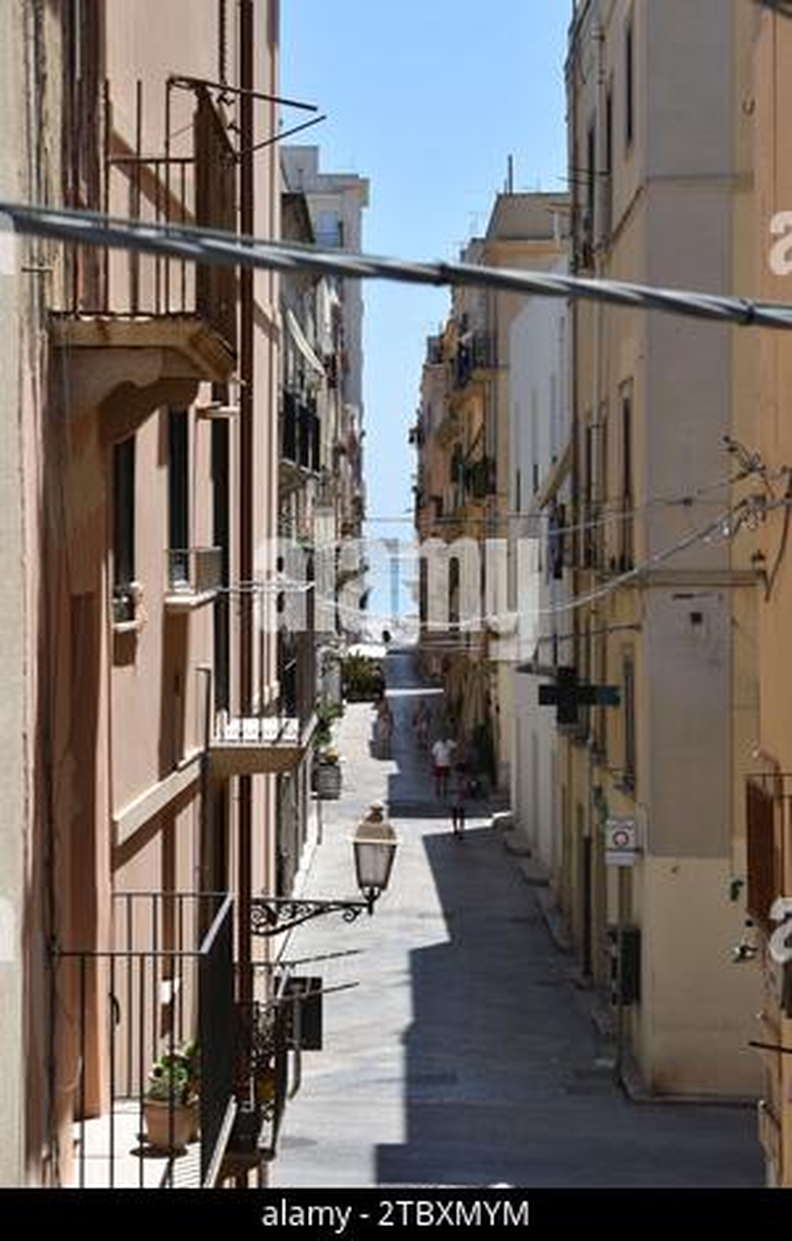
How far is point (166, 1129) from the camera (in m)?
9.852
